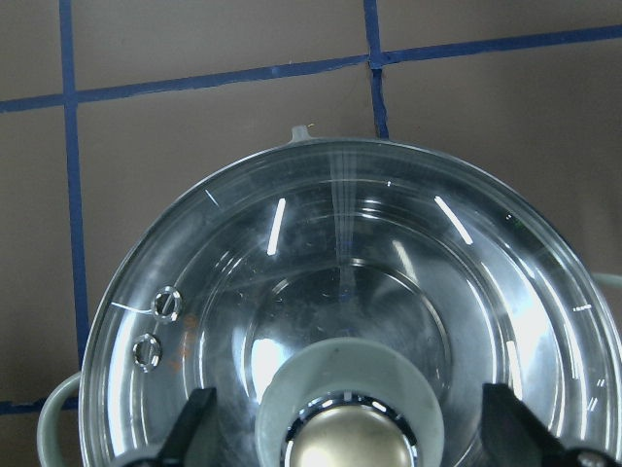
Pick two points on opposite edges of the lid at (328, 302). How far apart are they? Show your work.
Real size ≈ 22.4 cm
Edge pixels: (102, 303), (603, 301)
Apparent size = sqrt((603 - 102)^2 + (303 - 301)^2) = 501 px
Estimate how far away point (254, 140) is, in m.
0.349
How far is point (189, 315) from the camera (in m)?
0.253
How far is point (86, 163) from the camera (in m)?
0.356
